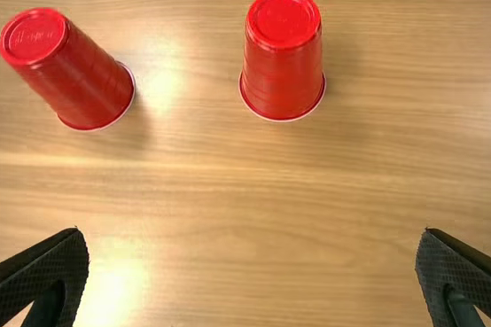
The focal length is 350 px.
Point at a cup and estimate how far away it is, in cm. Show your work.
Pixel: (89, 89)
Opposite edges: (42, 96), (89, 39)
Span in the image = sqrt((89 - 42)**2 + (96 - 39)**2) = 74 px
Real span ~ 7.2 cm
Depth = focal length * real span / span in the image = 350 * 7.2 / 74 = 34.1 cm
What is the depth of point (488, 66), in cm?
38.5
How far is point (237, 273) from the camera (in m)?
0.321
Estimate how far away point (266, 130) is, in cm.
37.3
